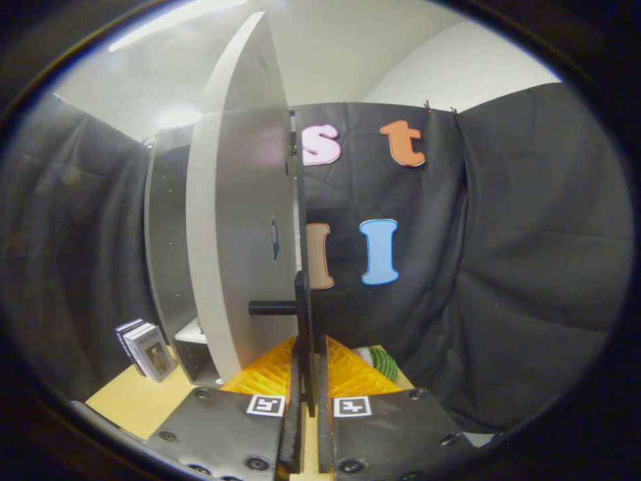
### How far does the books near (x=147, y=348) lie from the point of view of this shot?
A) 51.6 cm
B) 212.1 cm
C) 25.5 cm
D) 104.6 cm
A) 51.6 cm

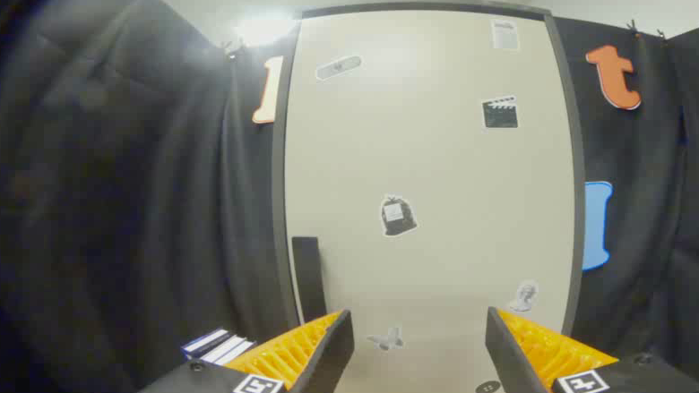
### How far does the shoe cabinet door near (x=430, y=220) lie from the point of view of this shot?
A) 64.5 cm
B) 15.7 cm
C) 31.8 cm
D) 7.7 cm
C) 31.8 cm

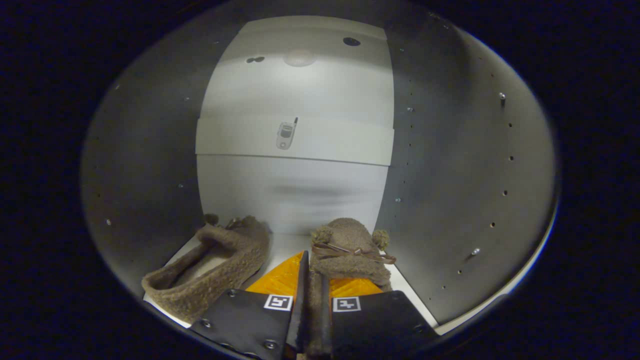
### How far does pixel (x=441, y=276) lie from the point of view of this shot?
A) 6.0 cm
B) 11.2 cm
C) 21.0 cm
B) 11.2 cm

